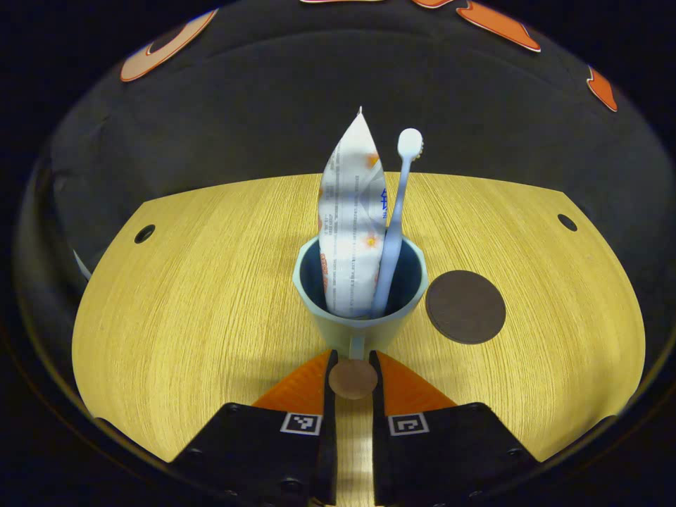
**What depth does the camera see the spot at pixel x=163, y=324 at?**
Approx. 8.5 in

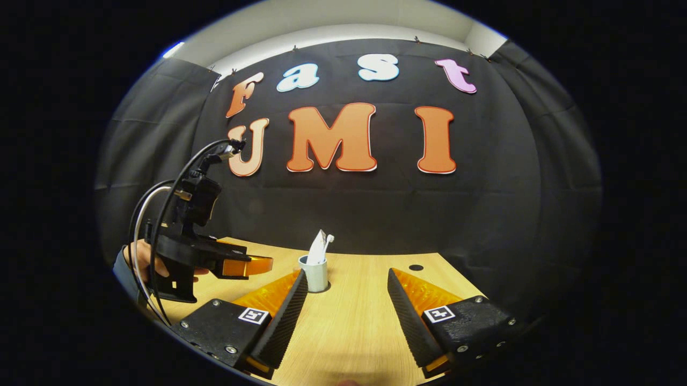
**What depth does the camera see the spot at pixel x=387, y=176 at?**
Approx. 23.1 in

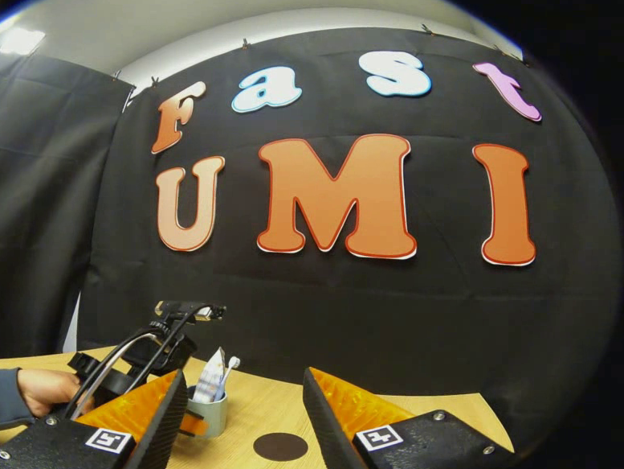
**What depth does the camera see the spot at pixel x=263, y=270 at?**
Approx. 23.3 in

